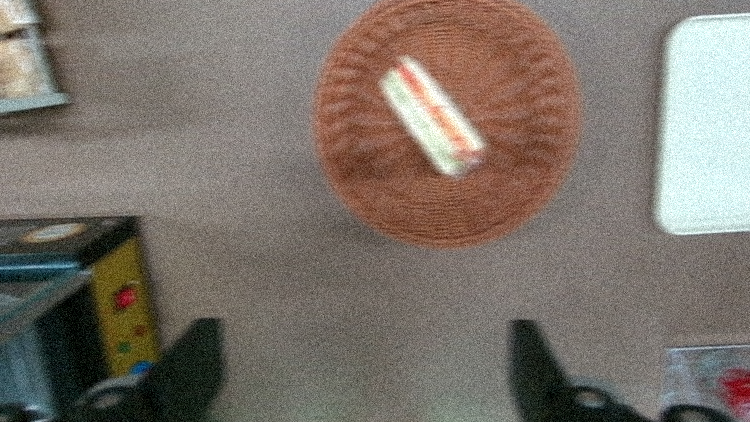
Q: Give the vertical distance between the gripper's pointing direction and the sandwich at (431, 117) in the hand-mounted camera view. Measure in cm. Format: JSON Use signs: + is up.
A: {"up_cm": 4.9}
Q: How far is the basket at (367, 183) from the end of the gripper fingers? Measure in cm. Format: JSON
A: {"answer_cm": 42.9}
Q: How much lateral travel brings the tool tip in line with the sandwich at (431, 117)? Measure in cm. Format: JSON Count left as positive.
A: {"left_cm": -3.9}
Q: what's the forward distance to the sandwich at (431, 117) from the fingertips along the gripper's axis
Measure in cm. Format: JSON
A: {"answer_cm": 34.7}
